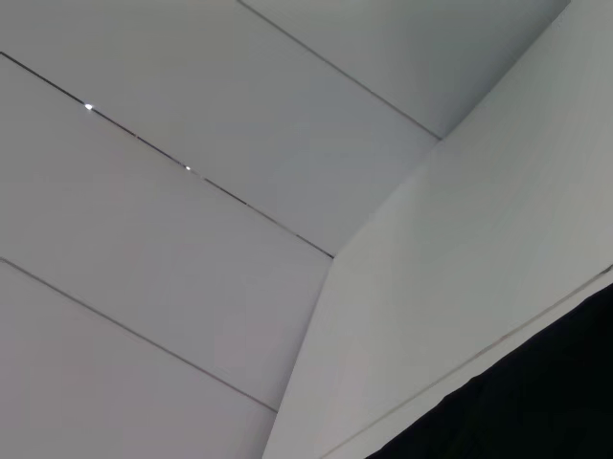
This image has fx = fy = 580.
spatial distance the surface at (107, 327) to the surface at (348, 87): 592 mm
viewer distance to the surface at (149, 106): 1155 mm
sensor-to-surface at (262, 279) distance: 1203 mm
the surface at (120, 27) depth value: 1062 mm
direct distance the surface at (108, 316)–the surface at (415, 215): 548 mm
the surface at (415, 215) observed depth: 959 mm
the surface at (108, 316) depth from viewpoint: 1001 mm
